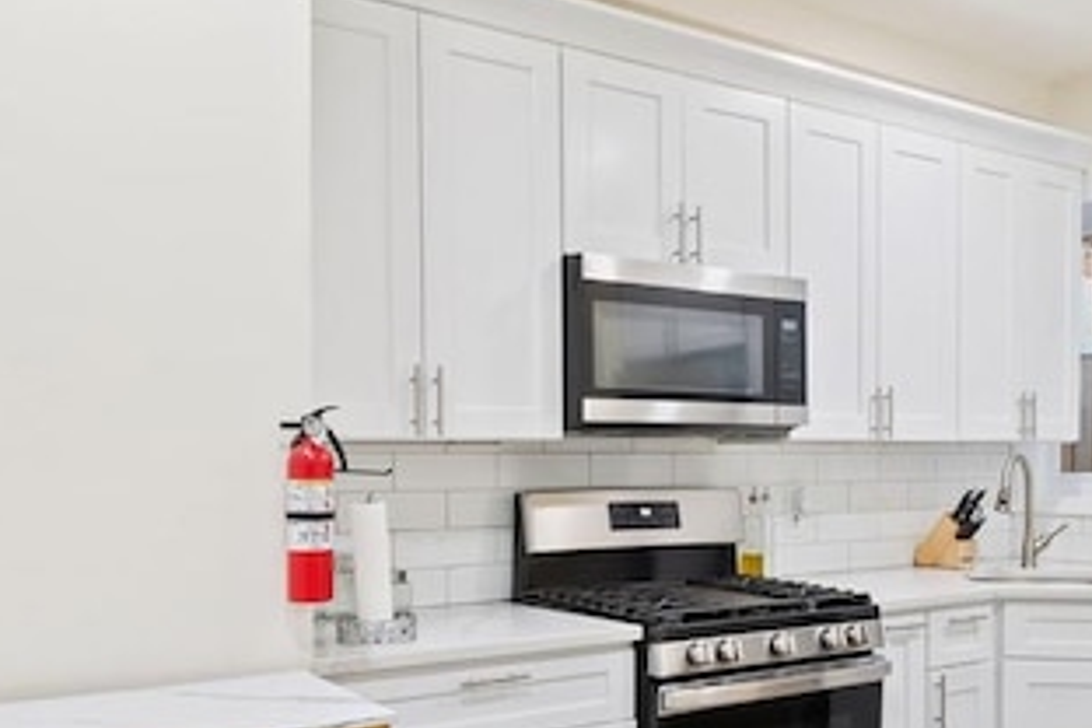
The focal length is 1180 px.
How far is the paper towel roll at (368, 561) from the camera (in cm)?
255.7
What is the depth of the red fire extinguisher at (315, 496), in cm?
229.9
